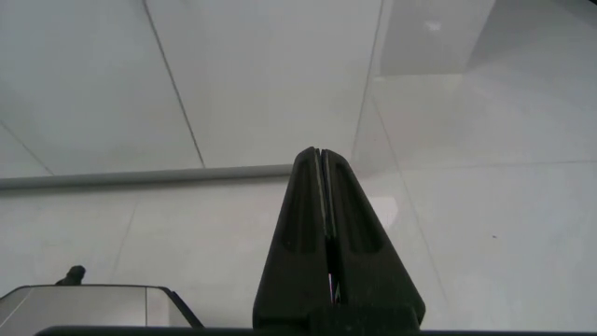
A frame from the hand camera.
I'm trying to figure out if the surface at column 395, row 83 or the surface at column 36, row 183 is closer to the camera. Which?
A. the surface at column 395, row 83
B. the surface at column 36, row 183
B.
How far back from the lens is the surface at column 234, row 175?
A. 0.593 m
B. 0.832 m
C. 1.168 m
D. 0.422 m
B.
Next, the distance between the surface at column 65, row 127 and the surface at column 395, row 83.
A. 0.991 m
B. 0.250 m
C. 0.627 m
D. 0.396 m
A.
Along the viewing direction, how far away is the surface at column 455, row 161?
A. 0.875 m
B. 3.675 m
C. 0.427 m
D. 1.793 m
A.
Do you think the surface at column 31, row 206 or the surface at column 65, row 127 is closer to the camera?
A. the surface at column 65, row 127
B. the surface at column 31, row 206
A.
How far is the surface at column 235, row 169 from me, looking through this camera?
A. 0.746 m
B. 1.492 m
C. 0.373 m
A.
